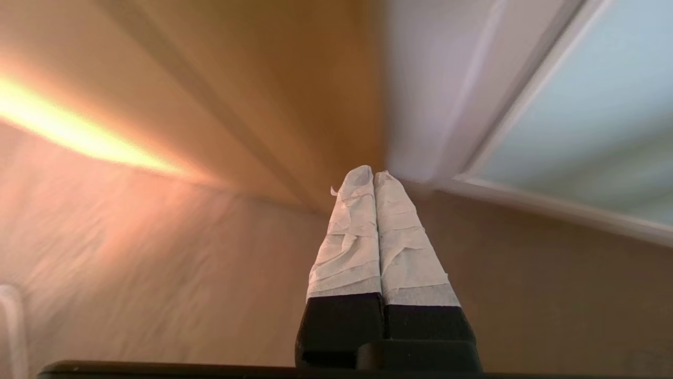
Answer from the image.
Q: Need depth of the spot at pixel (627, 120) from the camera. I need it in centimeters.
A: The camera is separated from the spot at pixel (627, 120) by 43.5 centimeters.
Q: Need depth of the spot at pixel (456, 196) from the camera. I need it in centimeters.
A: The camera is separated from the spot at pixel (456, 196) by 83.8 centimeters.
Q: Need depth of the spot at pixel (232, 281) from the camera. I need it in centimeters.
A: The camera is separated from the spot at pixel (232, 281) by 84.3 centimeters.
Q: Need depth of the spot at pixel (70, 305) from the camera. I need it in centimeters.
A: The camera is separated from the spot at pixel (70, 305) by 88.3 centimeters.
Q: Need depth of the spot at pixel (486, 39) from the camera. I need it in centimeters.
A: The camera is separated from the spot at pixel (486, 39) by 33.4 centimeters.
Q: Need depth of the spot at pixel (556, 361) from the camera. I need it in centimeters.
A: The camera is separated from the spot at pixel (556, 361) by 72.1 centimeters.
